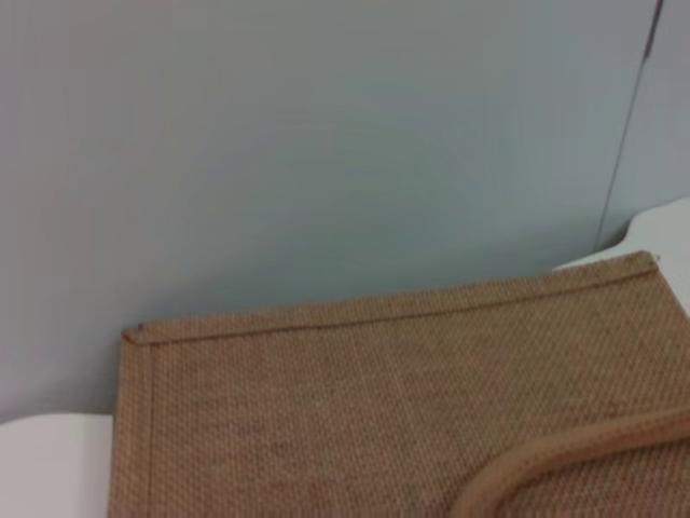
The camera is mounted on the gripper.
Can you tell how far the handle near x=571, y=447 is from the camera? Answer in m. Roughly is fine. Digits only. 0.26
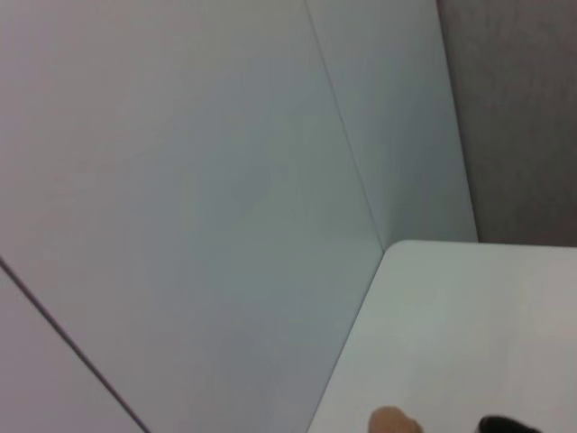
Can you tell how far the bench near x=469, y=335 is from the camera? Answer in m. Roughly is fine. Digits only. 0.60
